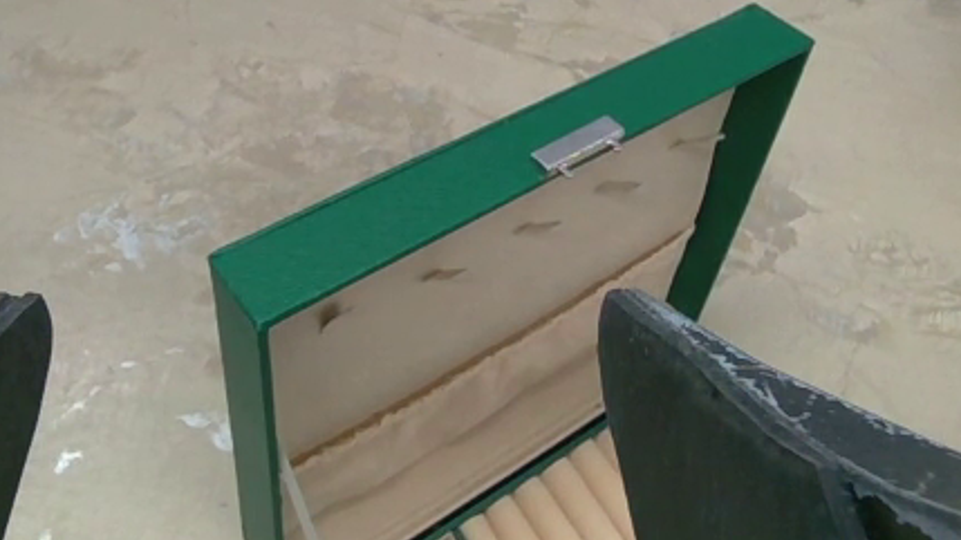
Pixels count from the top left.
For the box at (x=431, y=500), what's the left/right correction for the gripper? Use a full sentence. In the left-right direction, the box at (x=431, y=500) is displaced from the claw by 3.2 cm right.
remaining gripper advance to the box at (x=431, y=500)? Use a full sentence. The approach depth from the fingertips to the box at (x=431, y=500) is about 7.6 cm.
